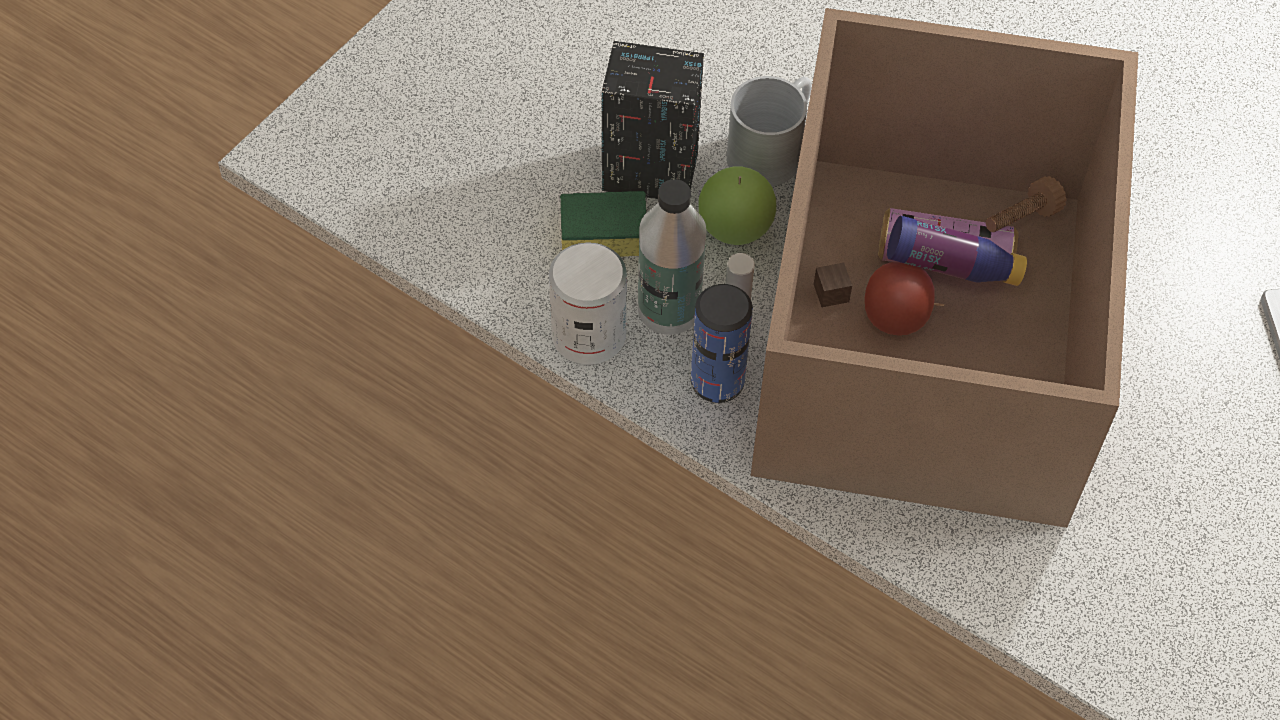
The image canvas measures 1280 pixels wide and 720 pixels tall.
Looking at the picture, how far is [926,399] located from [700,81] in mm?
442

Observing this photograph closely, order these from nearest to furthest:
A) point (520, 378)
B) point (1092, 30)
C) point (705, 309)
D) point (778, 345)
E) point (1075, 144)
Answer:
1. point (778, 345)
2. point (705, 309)
3. point (1075, 144)
4. point (1092, 30)
5. point (520, 378)

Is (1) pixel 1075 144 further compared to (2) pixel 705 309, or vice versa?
(1) pixel 1075 144

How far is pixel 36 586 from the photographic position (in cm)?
255.0

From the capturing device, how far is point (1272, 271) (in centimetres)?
197.4

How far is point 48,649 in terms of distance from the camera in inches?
98.49

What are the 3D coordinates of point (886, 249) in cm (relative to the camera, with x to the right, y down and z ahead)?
(24.7, -11.1, 193.6)

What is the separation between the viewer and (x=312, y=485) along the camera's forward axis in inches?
103.79

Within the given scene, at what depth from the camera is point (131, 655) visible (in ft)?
8.198

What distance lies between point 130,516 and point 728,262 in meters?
1.112

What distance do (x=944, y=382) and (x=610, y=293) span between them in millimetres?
343

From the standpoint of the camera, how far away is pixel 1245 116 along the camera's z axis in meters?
2.084

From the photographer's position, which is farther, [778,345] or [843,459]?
[843,459]

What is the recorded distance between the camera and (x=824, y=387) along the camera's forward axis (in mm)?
1685

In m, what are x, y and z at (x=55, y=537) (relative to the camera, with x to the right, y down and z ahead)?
(-0.782, 0.237, 2.589)

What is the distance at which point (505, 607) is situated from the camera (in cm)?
254.2

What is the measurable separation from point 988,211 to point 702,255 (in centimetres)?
34.9
